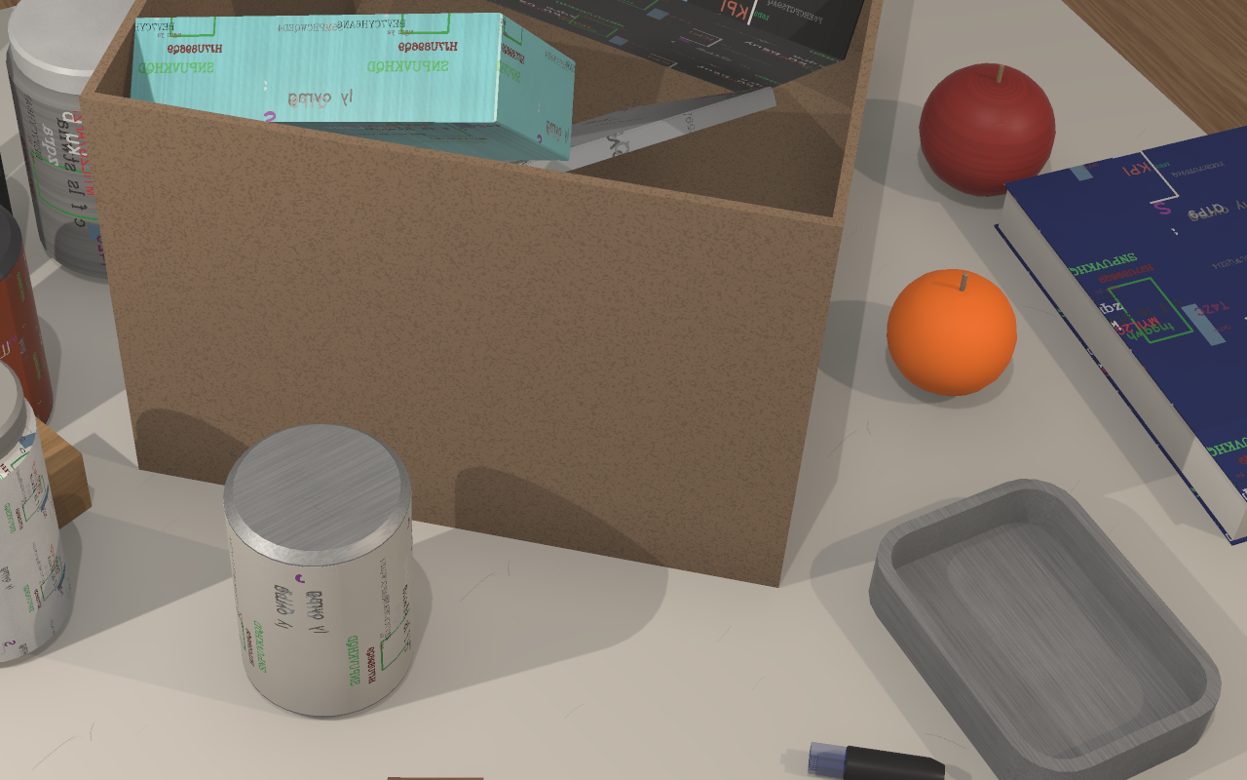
Prompt: How far is the can seen at (321, 567) located from pixel (659, 331)? Report lengths in cm. Tell me briefly.
Response: Best guess: 16.4 centimetres.

Prompt: How far do you reckon the box seen at (369, 78) is from the plug seen at (871, 763)? Report lengths in cm. Tell me briefly.
Response: About 34.7 centimetres apart.

Prompt: For this image, determine the depth of the plug seen at (871, 763). Report lengths in cm. Tell me briefly.
Response: Looks like 89.2 centimetres.

Prompt: From the camera's point of view, which is nearer: pixel (619, 98) or the can seen at (321, 567)? Tell me briefly.
Response: The can seen at (321, 567) is nearer.

